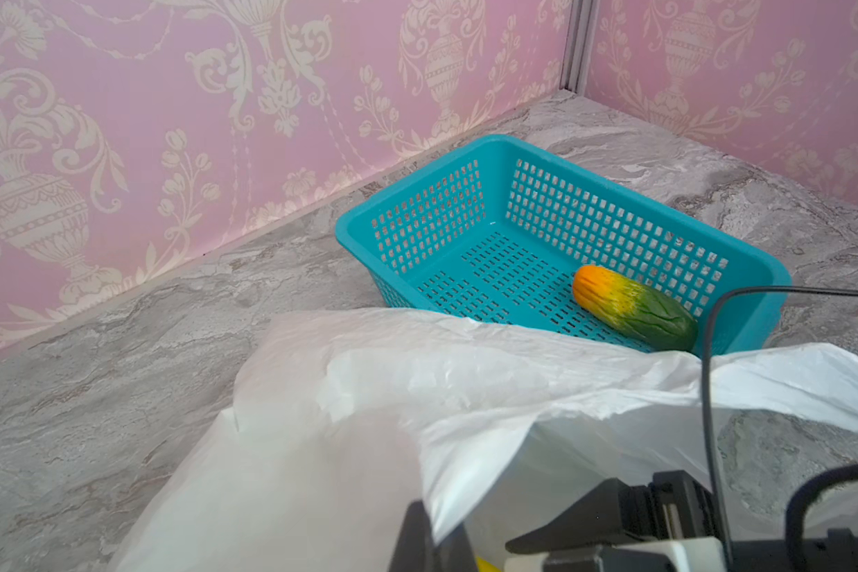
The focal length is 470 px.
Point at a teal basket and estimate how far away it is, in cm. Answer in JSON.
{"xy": [474, 239], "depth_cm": 60.1}
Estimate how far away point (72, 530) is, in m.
0.38
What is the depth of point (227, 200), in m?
0.62
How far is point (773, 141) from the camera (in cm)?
73.3
